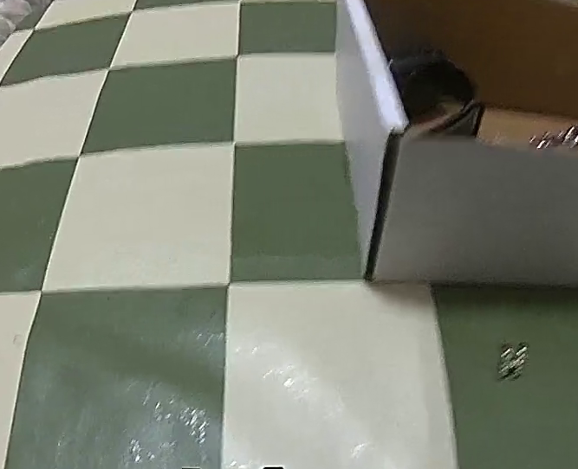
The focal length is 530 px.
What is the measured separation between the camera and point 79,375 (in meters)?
0.171

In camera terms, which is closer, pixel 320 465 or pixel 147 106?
pixel 320 465

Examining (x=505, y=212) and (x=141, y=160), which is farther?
(x=141, y=160)

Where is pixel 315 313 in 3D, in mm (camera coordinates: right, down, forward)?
(10, 28, 188)

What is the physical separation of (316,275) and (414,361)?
0.159ft

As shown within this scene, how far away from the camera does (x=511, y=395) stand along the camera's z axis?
0.168 m

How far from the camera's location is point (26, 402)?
0.537 feet

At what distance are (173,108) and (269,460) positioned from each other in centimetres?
18.5

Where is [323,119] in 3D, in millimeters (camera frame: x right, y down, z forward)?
(18, -57, 259)

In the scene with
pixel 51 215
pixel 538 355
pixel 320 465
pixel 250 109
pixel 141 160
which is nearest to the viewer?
pixel 320 465

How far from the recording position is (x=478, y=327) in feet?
0.609

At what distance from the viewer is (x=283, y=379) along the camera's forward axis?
0.564 feet

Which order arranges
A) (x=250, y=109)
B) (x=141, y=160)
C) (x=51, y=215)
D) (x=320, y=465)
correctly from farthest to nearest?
1. (x=250, y=109)
2. (x=141, y=160)
3. (x=51, y=215)
4. (x=320, y=465)

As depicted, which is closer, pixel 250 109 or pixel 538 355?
pixel 538 355

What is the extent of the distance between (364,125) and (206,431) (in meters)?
0.116

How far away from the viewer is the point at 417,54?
240 mm

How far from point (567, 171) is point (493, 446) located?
0.091 m

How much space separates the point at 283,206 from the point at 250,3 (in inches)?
7.84

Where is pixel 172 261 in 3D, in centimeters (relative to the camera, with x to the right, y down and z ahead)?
(-4.5, 1.0, 20.3)

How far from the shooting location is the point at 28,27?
1.150 feet

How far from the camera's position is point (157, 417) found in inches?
6.38

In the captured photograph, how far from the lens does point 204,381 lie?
171 mm

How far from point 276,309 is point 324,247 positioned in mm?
34
